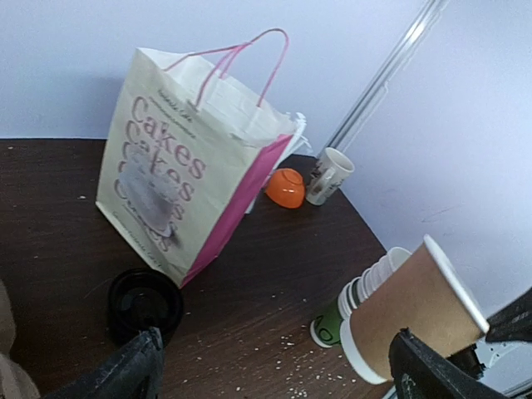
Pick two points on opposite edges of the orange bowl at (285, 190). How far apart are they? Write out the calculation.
Actual size ≈ 9.8 cm
Opposite edges: (279, 205), (296, 171)
Size in the image = √((296 - 279)² + (205 - 171)²) = 38 px
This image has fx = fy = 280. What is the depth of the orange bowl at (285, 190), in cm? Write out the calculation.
Depth = focal length × actual size / size in the image = 280 × 9.8 / 38 = 72.2 cm
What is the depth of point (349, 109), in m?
0.884
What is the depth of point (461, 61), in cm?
60.7
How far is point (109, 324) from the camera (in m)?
0.305
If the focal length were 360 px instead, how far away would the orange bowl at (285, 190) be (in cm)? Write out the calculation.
Depth = focal length × actual size / size in the image = 360 × 9.8 / 38 = 92.8 cm
